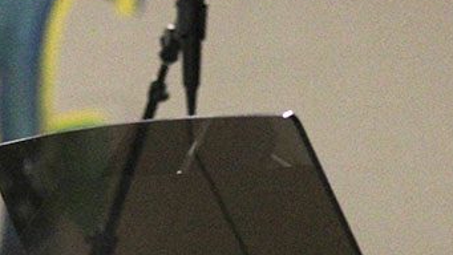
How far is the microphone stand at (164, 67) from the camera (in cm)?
462.4
